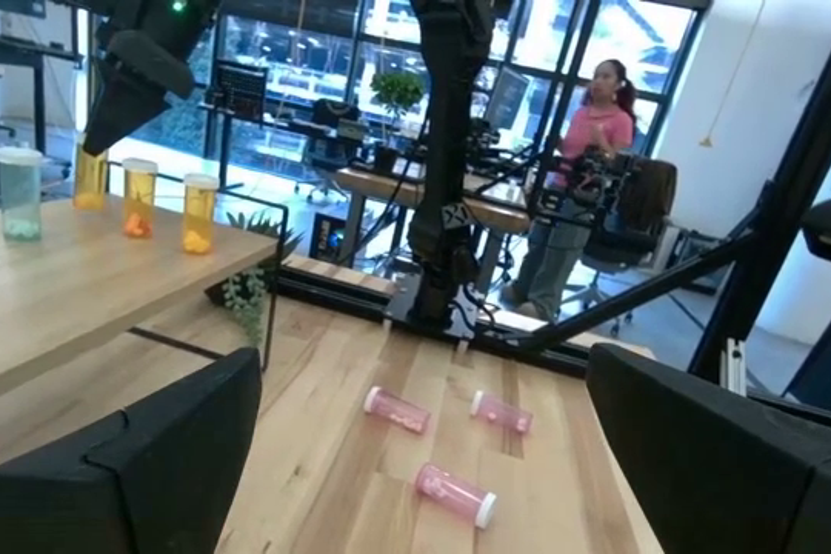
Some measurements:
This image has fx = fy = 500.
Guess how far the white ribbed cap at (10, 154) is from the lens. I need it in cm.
33.3 cm

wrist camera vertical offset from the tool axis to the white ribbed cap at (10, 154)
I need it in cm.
2.2 cm up

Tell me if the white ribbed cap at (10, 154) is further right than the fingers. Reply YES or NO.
NO

